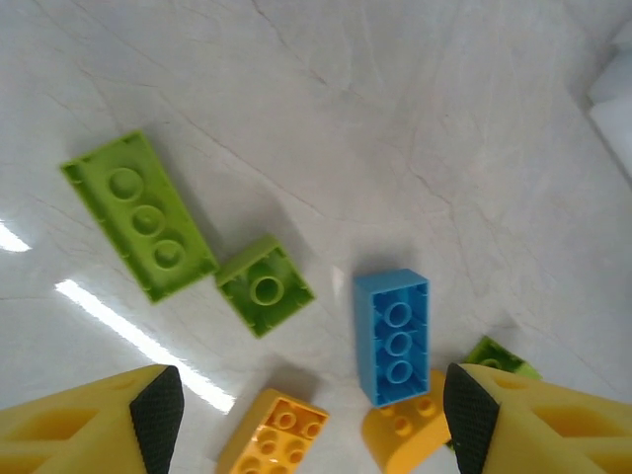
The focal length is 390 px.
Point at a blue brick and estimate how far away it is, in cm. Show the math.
Position in the image: (394, 324)
Endpoints: (390, 271), (392, 404)
Apparent size = √((392 − 390)² + (404 − 271)²) = 133 px
Physical size ≈ 6.7 cm
Depth = focal length × physical size / apparent size = 390 × 6.7 / 133 = 19.6 cm
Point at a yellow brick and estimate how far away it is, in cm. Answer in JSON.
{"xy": [277, 442], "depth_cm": 18.2}
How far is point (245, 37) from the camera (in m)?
0.157
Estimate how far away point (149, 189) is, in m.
0.150
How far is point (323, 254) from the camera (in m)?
0.191
